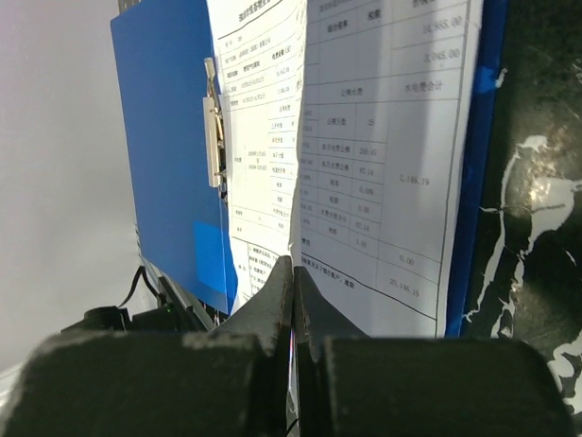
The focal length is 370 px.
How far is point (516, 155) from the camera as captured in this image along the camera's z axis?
12.3cm

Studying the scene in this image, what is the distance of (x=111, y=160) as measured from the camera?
72.1cm

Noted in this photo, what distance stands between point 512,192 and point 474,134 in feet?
0.081

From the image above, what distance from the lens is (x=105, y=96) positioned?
0.675 m

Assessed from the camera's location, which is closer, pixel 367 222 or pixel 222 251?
pixel 367 222

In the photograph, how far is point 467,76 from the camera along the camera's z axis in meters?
0.131

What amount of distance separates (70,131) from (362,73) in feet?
2.178

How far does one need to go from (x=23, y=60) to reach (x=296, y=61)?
1.997ft

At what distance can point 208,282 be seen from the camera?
0.397 m

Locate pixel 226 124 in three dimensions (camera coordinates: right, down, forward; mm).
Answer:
(-50, -72, 287)

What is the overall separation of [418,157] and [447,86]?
0.096 ft

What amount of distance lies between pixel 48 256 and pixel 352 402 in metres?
0.854

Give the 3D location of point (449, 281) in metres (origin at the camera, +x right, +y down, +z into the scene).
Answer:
(0.066, 0.026, 0.151)

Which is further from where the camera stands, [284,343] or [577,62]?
[577,62]

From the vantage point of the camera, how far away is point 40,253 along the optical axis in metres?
0.721

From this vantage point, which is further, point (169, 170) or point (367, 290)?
point (169, 170)

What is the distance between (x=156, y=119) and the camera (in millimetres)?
418

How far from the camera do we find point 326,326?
0.271 feet

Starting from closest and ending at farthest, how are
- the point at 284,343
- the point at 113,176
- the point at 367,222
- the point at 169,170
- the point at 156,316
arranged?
1. the point at 284,343
2. the point at 367,222
3. the point at 169,170
4. the point at 156,316
5. the point at 113,176

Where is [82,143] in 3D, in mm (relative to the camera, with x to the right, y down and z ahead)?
(-384, -138, 686)

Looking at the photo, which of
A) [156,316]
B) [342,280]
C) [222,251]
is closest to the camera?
[342,280]

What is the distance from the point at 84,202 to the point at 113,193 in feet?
0.183

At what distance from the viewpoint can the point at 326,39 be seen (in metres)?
0.187
